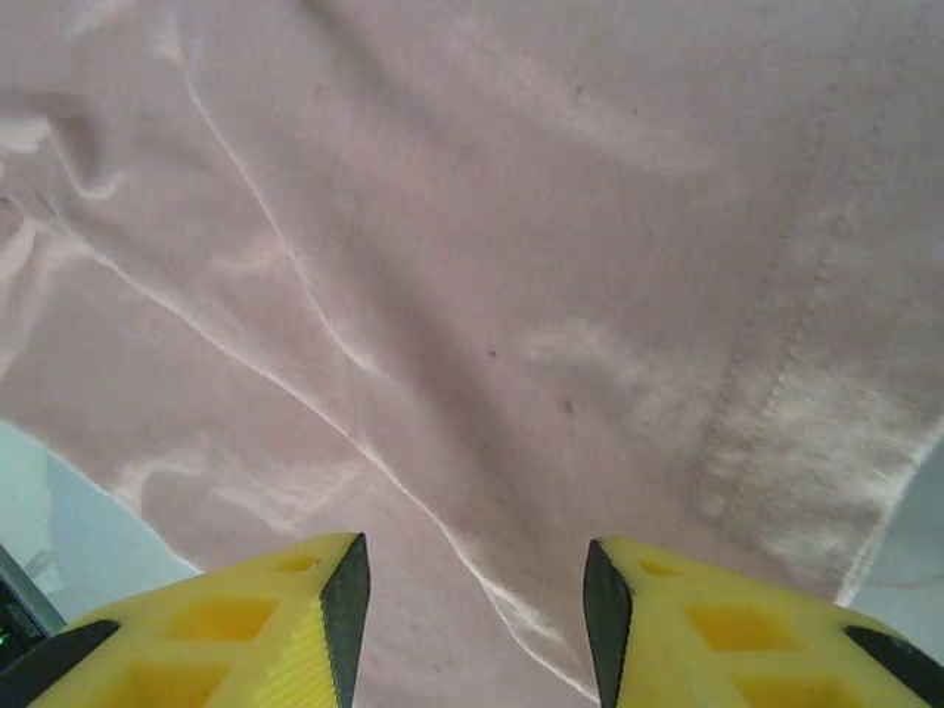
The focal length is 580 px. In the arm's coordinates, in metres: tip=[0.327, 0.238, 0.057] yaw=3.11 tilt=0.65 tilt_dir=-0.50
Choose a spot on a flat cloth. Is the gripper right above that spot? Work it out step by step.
Flat cloth: pixel (516, 221)
Going straight down, the gripper lands at: (581, 479)
Error right in the picture: about -0.017 m
Error up in the picture: about 0.055 m
Picture right, in the arm's axes = (cos(yaw), sin(yaw)) = (cos(3.11), sin(3.11)) = (-1.000, 0.032)
Picture up, in the arm's axes = (-sin(yaw), cos(yaw)) = (-0.032, -1.000)
Move = error right * picture right + error up * picture up = -0.017 * (-1.000, 0.032) + 0.055 * (-0.032, -1.000) = (0.015, -0.056) m
Target = tip + move = (0.327, 0.238) + (0.015, -0.056) = (0.342, 0.182) m
Length of the move = sqrt(0.015^2 + (-0.056)^2) = 0.058 m
Lined up (within 0.02 m)? 0.058 >= 0.02, so no
